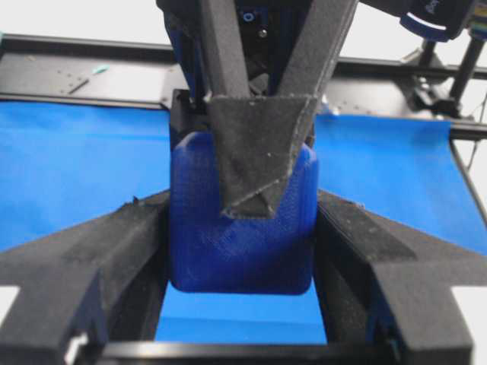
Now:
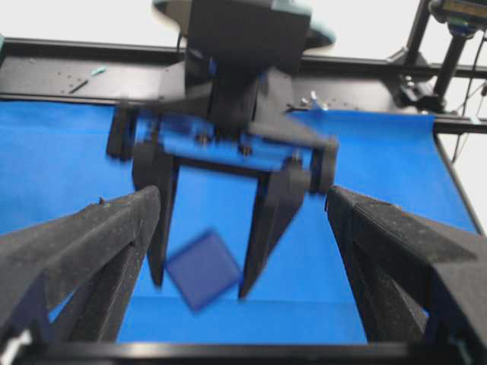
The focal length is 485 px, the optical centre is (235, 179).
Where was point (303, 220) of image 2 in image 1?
hidden
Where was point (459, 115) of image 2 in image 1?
[477, 120]
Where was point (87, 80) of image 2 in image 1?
[87, 80]
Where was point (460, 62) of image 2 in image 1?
[478, 64]
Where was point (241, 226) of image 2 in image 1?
hidden
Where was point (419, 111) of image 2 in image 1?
[434, 116]
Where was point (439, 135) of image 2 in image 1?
[455, 141]
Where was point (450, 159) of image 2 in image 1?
[466, 167]
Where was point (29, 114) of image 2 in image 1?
[27, 116]
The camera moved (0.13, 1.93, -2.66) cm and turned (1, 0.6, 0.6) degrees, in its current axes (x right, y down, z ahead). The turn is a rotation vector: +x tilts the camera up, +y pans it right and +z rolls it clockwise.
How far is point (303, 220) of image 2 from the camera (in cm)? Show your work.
Match in image 1: hidden, so can't triangulate
Depth ≈ 54.4 cm
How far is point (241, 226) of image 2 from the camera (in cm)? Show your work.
Match in image 1: hidden, so can't triangulate
Depth ≈ 53.1 cm
